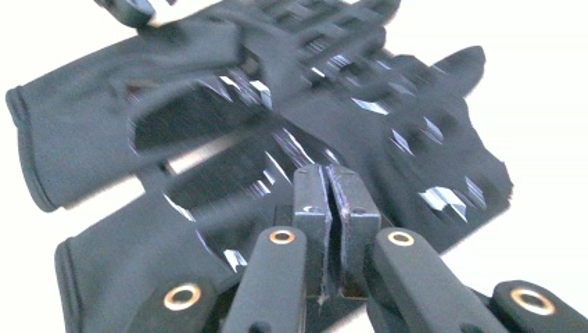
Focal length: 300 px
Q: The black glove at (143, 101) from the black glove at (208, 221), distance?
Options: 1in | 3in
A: 3in
